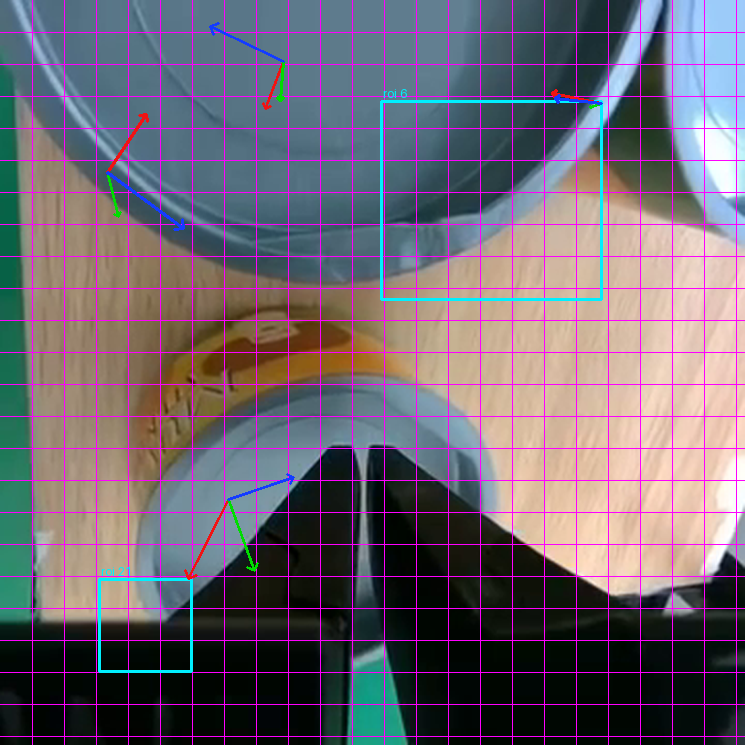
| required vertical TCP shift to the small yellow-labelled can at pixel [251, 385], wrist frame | Up 15 mm. |
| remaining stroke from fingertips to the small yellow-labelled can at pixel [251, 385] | 7 mm. |
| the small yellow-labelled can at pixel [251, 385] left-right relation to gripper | Left. |
